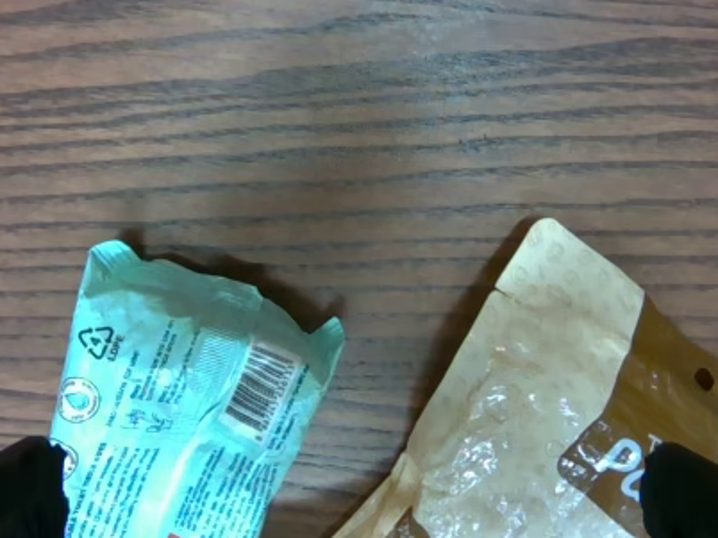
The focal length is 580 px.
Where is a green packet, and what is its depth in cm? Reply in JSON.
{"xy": [195, 374], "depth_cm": 16.6}
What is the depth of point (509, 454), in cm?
16.8
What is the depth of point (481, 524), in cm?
17.5
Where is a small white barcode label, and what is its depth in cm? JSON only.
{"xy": [274, 367], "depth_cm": 16.8}
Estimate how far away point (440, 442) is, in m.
0.174
